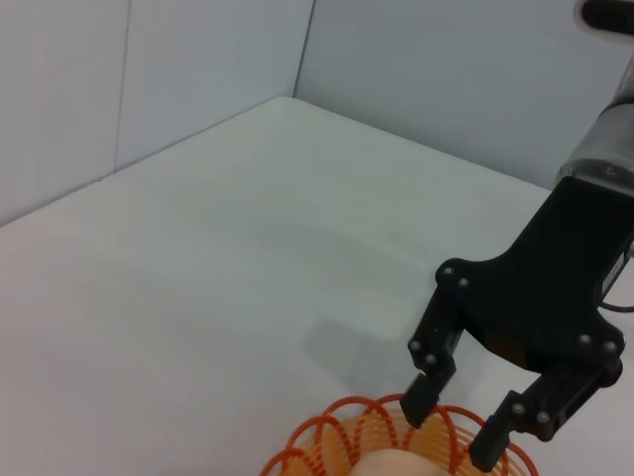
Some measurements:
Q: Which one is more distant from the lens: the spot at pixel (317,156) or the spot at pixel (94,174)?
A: spot at pixel (317,156)
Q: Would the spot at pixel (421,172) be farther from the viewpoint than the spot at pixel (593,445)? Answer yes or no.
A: yes
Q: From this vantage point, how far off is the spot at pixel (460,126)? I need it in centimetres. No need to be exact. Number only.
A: 85
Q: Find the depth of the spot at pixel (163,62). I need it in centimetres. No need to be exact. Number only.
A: 60
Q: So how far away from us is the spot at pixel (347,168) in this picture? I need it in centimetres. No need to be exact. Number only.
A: 75
